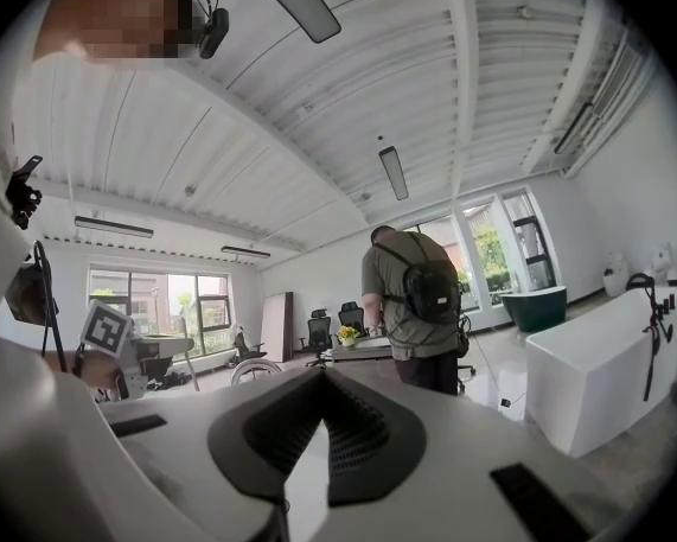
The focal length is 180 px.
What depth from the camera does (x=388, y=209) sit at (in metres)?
3.282

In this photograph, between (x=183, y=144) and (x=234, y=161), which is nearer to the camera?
(x=183, y=144)

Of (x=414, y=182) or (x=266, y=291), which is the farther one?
(x=266, y=291)

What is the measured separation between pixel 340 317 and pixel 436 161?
288.0cm

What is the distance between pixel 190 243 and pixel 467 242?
502.4 cm

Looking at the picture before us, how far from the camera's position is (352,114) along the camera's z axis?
1326 millimetres

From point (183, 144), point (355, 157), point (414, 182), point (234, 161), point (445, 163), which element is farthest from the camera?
point (414, 182)

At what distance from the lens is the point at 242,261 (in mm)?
4237

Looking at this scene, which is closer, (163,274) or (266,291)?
(163,274)

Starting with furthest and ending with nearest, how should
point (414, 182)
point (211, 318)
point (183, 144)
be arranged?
point (211, 318), point (414, 182), point (183, 144)

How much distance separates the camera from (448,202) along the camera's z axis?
2980 millimetres

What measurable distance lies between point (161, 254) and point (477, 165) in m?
5.814

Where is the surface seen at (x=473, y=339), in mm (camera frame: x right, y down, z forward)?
(2206, 1090, 2424)

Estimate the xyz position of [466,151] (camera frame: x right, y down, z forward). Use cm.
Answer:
(156.6, -145.3, 170.1)

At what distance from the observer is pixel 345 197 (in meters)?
2.503

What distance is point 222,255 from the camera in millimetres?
3589

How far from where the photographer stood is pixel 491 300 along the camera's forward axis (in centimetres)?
266.2

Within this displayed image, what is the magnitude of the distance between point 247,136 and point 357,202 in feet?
6.358

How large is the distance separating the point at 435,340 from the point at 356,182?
7.289 ft

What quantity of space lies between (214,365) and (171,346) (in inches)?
164.33

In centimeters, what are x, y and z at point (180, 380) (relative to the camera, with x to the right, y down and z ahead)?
(-291.3, 203.0, 227.9)

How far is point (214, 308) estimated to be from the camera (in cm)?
364.3

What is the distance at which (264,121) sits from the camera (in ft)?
3.811
